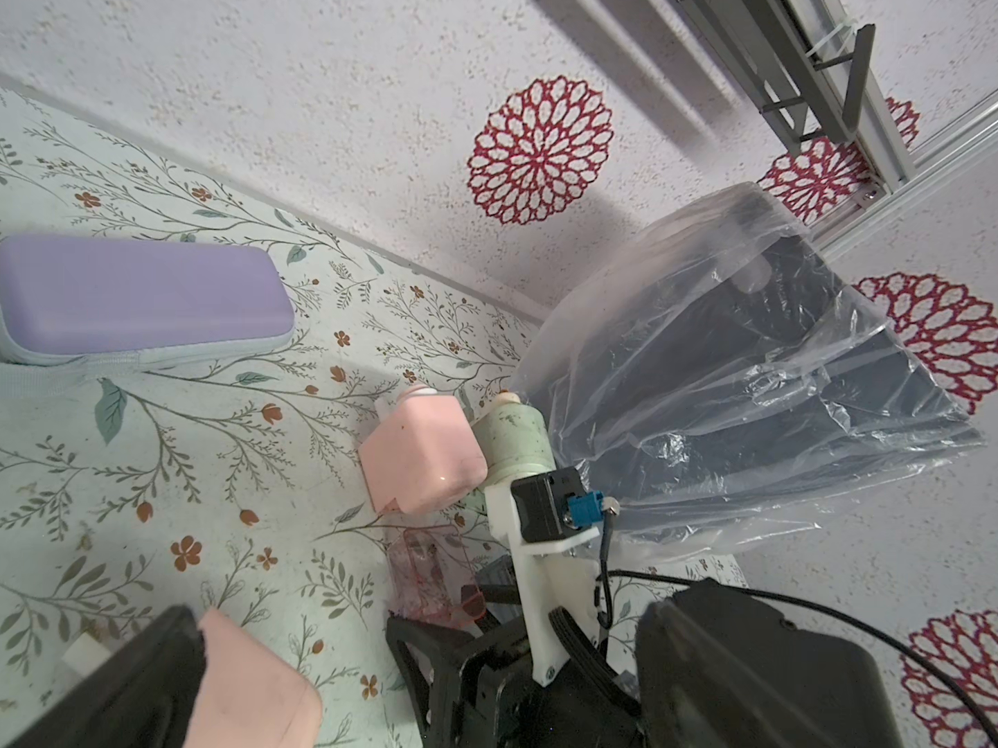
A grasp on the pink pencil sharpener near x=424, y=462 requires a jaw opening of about 3.4 inches.
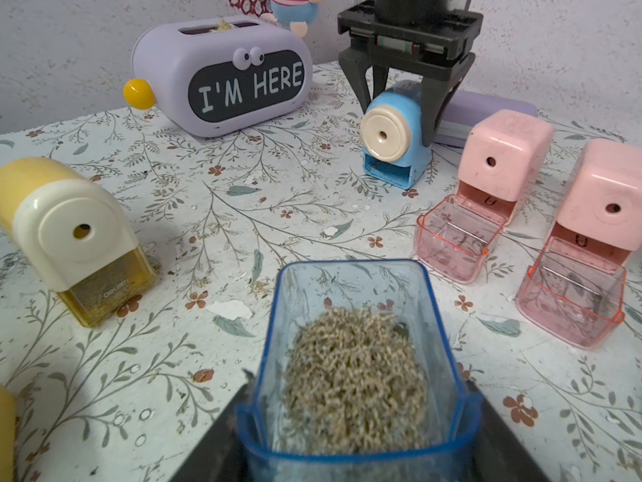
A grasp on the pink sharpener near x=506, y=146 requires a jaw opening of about 2.2 inches.
